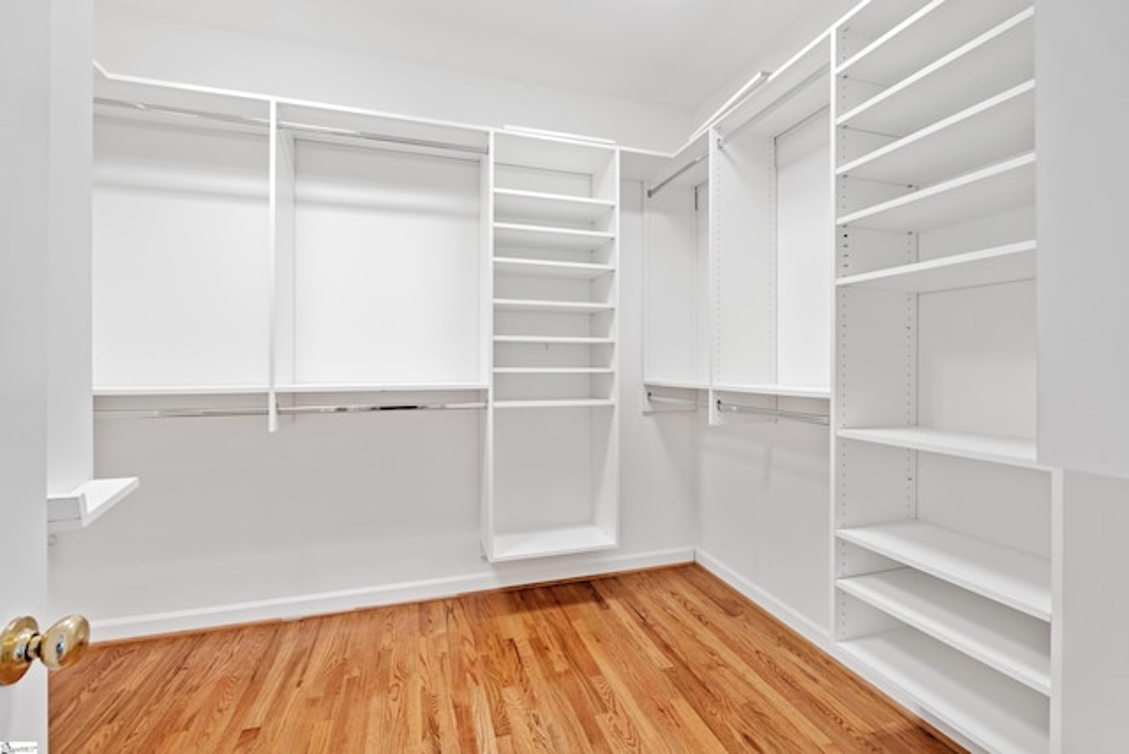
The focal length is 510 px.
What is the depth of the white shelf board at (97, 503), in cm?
73.2
